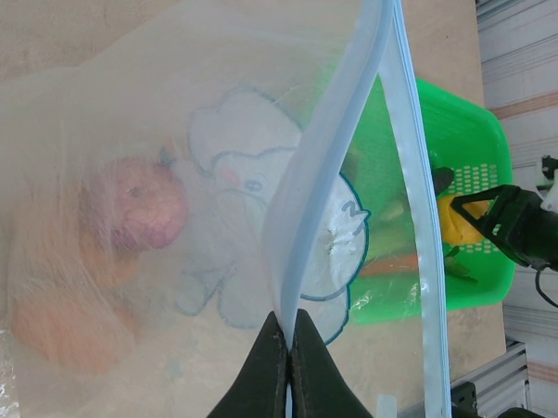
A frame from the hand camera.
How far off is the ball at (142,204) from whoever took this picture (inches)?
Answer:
around 12.3 inches
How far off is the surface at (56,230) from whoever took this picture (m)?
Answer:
around 0.282 metres
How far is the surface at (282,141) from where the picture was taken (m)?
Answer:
around 0.394 metres
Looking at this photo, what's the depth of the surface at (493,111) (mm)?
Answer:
around 756 millimetres
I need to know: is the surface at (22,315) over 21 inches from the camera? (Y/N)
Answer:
N
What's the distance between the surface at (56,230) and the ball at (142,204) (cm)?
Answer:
around 6.7 centimetres
